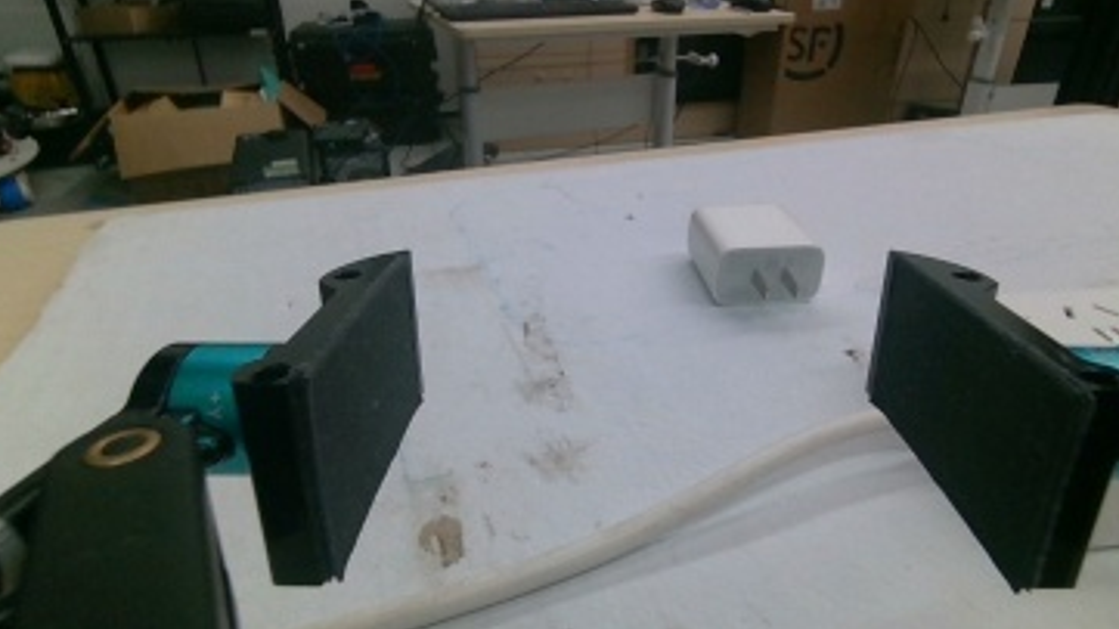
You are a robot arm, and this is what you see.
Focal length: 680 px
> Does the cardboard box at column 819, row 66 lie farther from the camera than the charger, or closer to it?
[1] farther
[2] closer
[1]
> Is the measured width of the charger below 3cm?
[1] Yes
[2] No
[2]
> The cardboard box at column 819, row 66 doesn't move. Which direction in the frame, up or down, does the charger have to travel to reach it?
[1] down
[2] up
[2]
